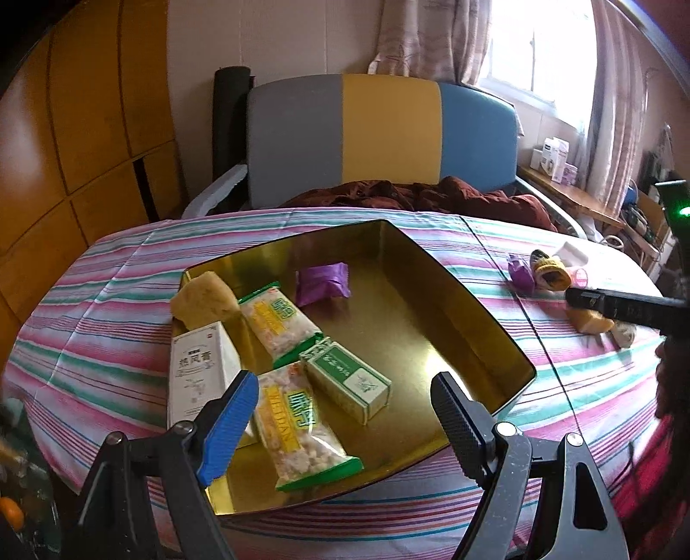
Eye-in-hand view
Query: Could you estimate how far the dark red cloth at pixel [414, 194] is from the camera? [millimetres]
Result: 835 mm from the camera.
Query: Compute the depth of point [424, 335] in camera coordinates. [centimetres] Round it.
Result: About 27 cm from the camera.
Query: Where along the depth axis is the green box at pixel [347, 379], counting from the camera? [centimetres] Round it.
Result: About 19 cm from the camera.
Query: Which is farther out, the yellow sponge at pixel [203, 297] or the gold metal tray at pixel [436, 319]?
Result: The gold metal tray is more distant.
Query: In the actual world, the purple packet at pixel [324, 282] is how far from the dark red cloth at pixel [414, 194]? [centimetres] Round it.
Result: roughly 70 cm
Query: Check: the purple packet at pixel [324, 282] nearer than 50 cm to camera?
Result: Yes
